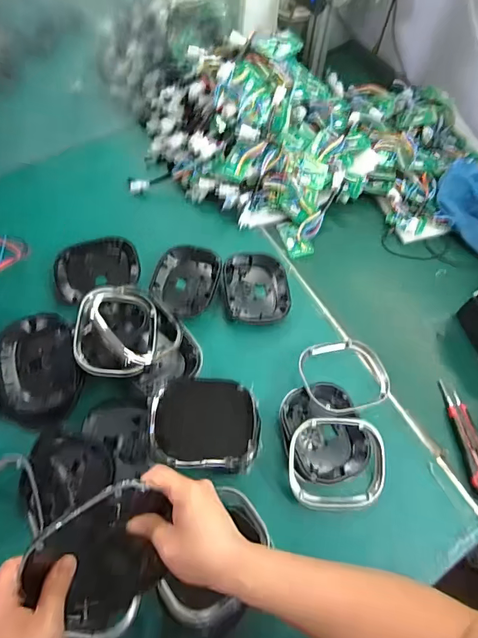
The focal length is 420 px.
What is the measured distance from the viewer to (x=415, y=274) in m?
0.830

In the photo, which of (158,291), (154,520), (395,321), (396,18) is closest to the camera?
(154,520)

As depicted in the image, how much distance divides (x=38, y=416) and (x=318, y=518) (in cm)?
43.4

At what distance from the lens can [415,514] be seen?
618 millimetres

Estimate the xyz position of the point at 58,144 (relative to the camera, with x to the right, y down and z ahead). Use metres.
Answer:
(-0.418, -0.409, 0.956)

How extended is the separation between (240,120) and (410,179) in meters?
0.374

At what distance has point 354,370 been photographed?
692 mm

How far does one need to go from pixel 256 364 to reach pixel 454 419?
0.332 metres

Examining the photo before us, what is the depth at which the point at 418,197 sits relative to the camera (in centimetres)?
82.8

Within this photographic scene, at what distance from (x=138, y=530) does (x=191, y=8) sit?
0.995 m

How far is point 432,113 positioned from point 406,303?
0.433 meters

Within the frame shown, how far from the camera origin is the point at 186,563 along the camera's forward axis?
379mm

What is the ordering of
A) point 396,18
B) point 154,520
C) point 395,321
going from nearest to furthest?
point 154,520
point 395,321
point 396,18

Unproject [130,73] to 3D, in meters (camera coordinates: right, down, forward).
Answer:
(-0.241, -0.551, 0.903)

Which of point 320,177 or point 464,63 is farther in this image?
point 464,63

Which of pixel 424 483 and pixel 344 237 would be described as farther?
pixel 344 237

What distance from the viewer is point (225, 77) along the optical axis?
742 millimetres

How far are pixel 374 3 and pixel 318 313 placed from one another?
0.818 meters

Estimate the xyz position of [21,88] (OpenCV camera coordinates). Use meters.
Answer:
(-0.475, -0.508, 0.897)

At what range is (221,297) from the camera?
0.735m

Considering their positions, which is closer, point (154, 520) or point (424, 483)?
point (154, 520)

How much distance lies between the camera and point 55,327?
66.9cm

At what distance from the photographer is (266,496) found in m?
0.611
